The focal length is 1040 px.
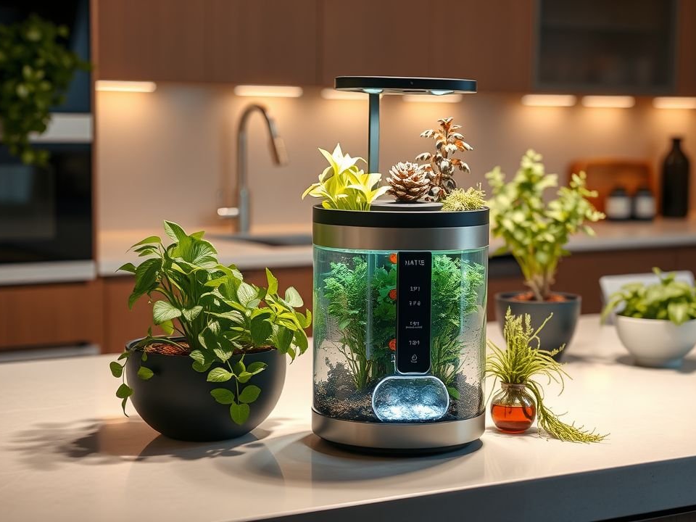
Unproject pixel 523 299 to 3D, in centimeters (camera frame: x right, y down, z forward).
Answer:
(31, 7, 183)

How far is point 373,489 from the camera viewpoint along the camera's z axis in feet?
3.47

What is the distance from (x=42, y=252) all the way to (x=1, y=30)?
64cm

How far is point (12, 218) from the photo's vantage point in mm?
3037

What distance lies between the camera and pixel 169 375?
1192mm

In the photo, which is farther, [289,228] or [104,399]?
[289,228]

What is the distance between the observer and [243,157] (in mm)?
3827

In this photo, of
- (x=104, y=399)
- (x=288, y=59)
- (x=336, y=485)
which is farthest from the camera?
(x=288, y=59)

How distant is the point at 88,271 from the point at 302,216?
4.02 feet

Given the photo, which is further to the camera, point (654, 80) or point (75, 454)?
point (654, 80)

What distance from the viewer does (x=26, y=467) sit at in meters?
1.14

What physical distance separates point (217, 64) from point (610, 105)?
6.44 ft

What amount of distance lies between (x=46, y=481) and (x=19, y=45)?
2.05 m

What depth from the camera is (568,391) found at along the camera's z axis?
1505 mm

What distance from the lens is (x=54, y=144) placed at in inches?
119

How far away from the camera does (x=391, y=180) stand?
1230mm

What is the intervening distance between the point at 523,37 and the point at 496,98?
0.44 m

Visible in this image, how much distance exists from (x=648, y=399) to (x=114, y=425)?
734 millimetres

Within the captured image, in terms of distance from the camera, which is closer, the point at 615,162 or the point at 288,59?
the point at 288,59

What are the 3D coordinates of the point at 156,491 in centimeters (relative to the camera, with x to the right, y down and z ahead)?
(-19, 23, 105)

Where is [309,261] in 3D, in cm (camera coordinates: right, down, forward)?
(-12, 0, 331)

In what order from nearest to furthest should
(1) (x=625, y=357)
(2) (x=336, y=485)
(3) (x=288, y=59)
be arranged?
(2) (x=336, y=485), (1) (x=625, y=357), (3) (x=288, y=59)

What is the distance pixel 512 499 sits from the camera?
3.49 ft
